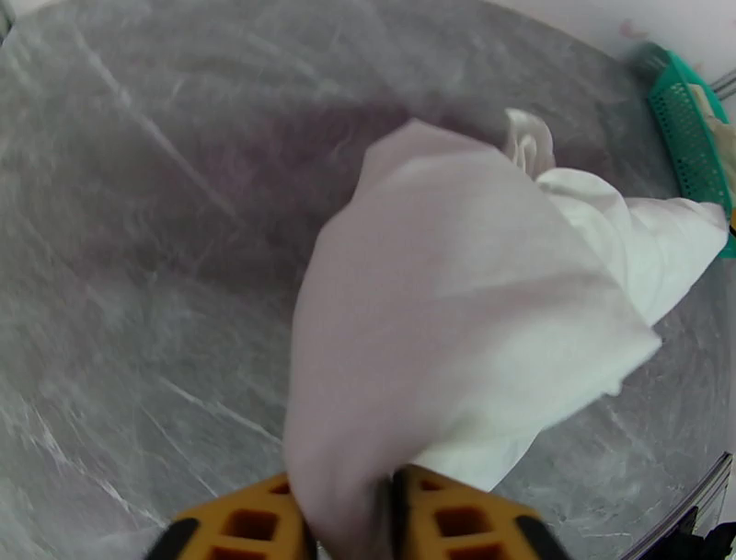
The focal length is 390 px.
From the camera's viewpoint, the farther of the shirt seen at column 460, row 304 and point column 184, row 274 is point column 184, row 274.
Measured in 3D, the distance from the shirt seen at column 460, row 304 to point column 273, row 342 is 16.4 cm.
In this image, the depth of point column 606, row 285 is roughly 10.7 cm.
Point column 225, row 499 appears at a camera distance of 6.9 cm.
